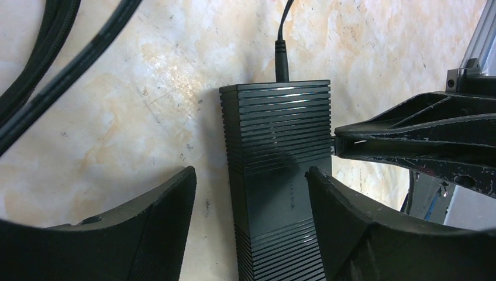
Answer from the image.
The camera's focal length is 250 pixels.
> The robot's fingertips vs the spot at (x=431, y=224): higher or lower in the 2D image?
higher
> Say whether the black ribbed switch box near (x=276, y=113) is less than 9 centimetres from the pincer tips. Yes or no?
yes
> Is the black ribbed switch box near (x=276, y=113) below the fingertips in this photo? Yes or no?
no
